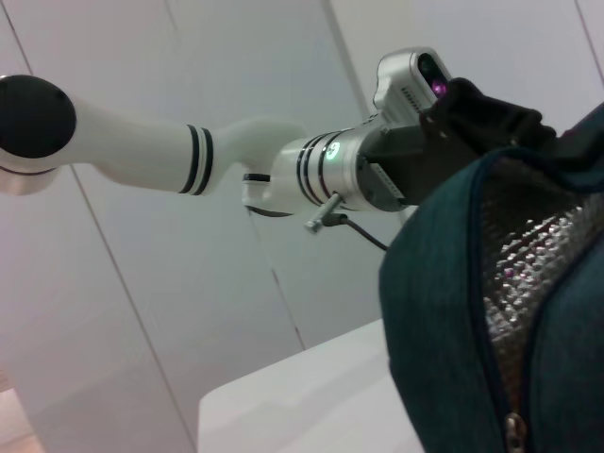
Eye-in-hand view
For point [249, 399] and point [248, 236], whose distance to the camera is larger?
Point [248, 236]
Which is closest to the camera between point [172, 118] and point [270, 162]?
Point [270, 162]
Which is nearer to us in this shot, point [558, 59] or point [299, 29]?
Point [558, 59]
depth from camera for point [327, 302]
About 138 cm
